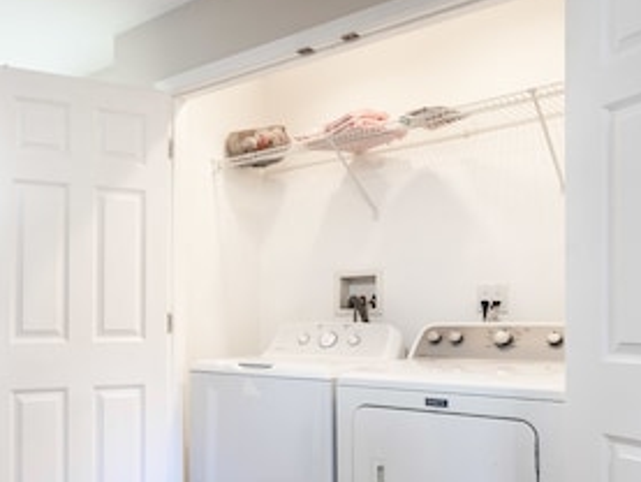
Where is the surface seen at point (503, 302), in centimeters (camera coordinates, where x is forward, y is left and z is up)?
(272, -69, -26)

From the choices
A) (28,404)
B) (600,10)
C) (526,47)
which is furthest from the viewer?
(526,47)

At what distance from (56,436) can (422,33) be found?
2.38 m

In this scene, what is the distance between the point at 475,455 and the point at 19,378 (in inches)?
63.9

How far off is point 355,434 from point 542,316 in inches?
35.9

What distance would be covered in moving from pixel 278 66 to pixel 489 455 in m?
1.64

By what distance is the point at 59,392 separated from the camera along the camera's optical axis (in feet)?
7.46

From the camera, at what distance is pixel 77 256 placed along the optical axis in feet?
7.88

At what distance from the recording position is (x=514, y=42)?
2.88 metres

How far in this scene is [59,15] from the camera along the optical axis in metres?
2.75

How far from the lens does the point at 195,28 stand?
9.05ft

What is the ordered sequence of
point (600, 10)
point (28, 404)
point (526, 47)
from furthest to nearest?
point (526, 47) > point (28, 404) > point (600, 10)

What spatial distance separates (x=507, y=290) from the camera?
2.73m

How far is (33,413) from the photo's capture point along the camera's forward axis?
220cm

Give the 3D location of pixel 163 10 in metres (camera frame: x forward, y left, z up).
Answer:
(2.84, 0.72, 1.03)

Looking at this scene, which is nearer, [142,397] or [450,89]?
[142,397]

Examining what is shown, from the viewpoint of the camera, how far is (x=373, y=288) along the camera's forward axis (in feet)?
9.93

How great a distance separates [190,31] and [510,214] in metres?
1.53

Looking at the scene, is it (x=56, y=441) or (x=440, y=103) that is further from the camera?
(x=440, y=103)

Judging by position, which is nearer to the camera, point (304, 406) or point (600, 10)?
point (600, 10)

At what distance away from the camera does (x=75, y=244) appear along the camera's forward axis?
240 centimetres

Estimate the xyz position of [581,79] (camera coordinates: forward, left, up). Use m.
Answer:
(1.87, -0.63, 0.40)

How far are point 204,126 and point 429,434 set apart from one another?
1.82 meters
